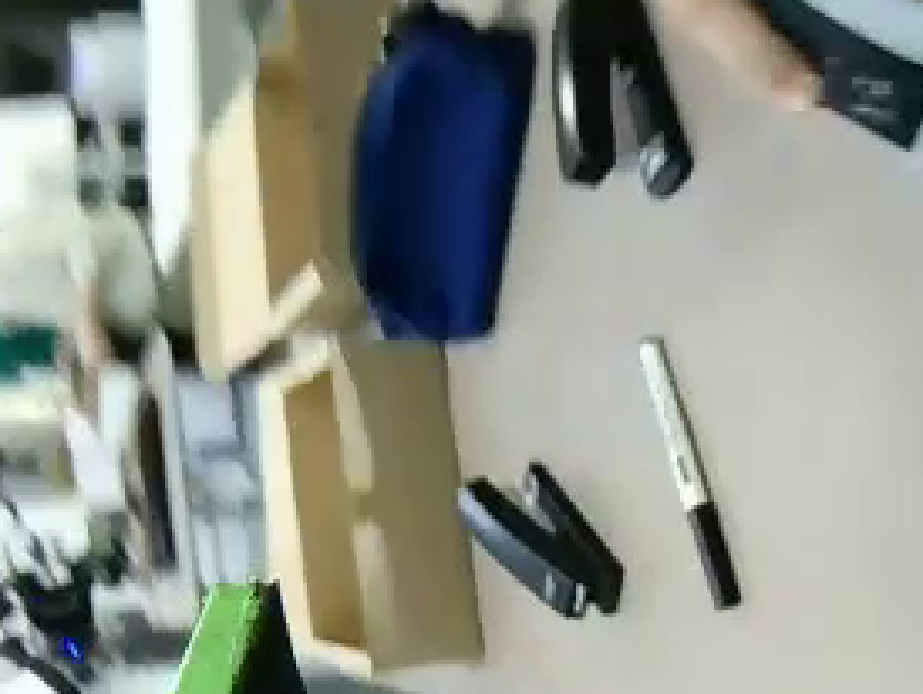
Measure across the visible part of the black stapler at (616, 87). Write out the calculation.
Real size ≈ 5.9 cm
Edges: (552, 94), (669, 82)
Size in pixels = √((669 - 552)² + (94 - 82)²) = 118 px
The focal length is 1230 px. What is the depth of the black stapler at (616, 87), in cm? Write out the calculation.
Depth = focal length × real size / size in pixels = 1230 × 5.9 / 118 = 61.5 cm
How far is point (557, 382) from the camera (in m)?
0.721
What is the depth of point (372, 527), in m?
0.842
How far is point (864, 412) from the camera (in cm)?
47.0
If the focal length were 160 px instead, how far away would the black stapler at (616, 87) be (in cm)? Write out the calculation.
Depth = focal length × real size / size in pixels = 160 × 5.9 / 118 = 8.0 cm
